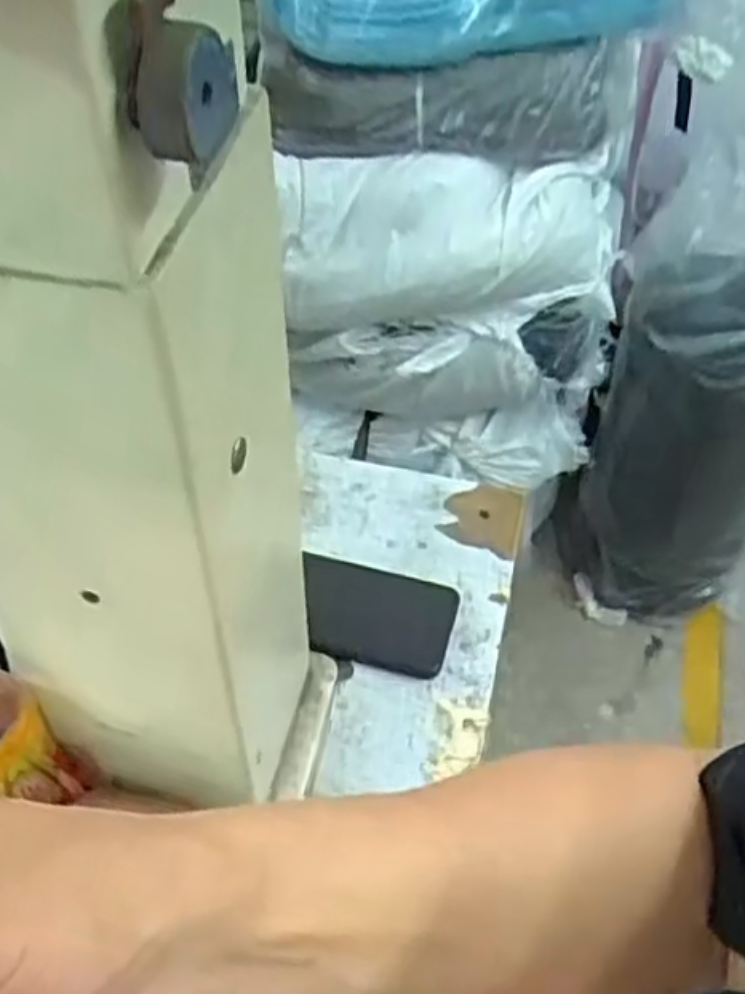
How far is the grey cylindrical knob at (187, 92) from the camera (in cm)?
30.0
